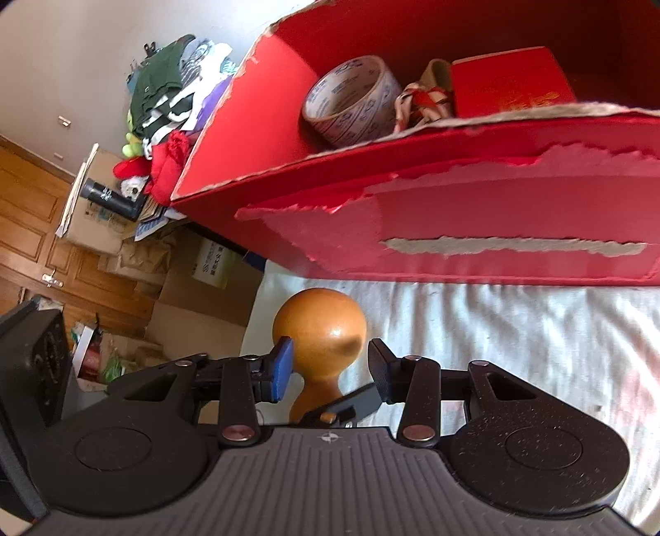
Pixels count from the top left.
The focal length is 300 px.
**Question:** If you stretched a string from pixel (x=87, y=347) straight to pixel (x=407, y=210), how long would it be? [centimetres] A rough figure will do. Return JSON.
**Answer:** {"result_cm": 216}

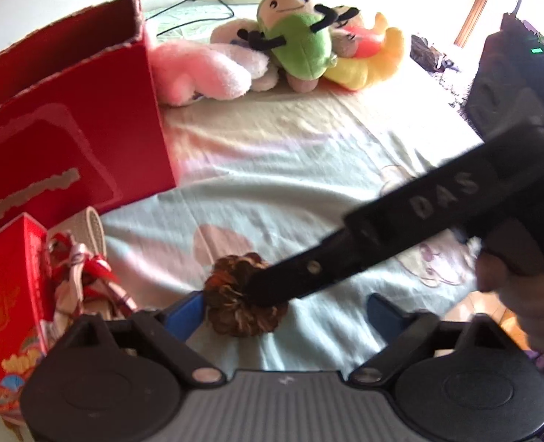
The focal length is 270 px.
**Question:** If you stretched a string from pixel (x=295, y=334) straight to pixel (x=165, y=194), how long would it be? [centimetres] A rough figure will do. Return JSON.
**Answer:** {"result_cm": 15}

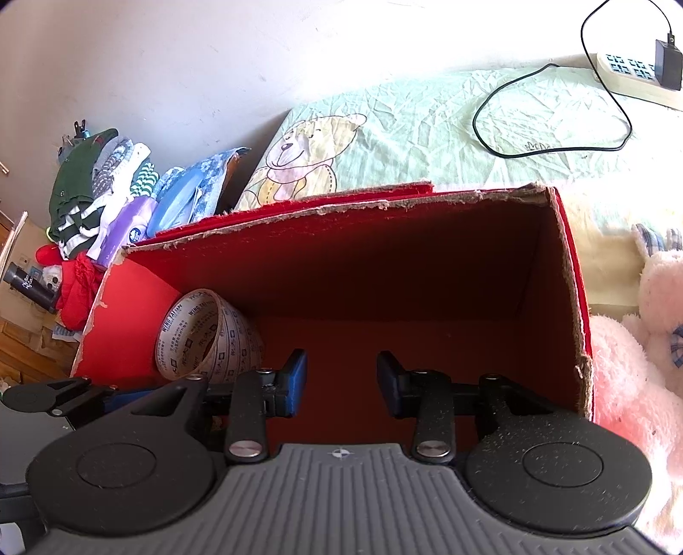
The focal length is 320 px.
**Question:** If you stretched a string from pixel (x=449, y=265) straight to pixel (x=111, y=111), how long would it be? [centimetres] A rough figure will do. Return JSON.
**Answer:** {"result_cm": 83}

